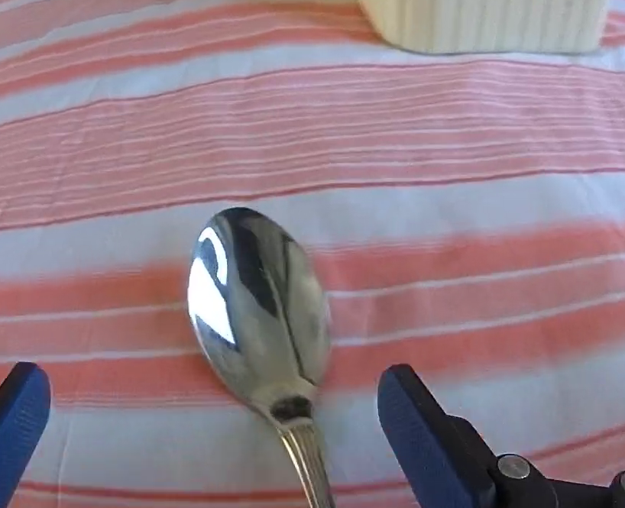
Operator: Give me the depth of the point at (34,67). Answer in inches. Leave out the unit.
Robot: 9.8
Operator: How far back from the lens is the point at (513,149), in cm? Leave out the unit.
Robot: 19.4
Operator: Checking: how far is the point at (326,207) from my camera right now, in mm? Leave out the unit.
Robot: 176
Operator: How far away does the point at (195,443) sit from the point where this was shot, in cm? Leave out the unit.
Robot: 12.6
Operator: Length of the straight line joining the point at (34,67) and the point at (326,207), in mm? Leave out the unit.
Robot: 220
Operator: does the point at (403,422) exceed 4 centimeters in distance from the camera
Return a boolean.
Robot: true
